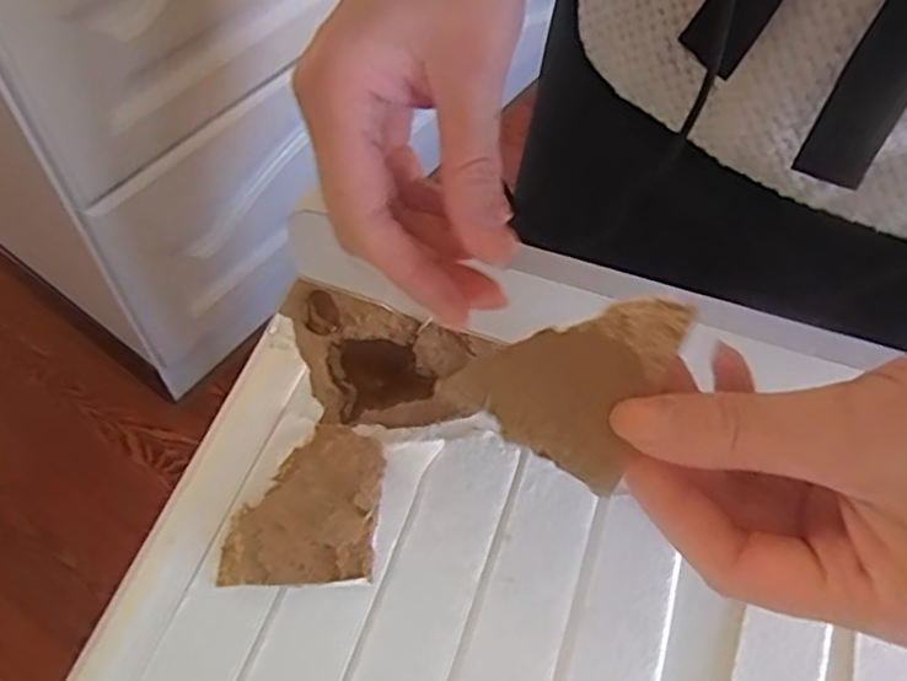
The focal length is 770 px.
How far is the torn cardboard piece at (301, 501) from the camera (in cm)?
27.2
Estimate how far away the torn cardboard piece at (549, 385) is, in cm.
21.9
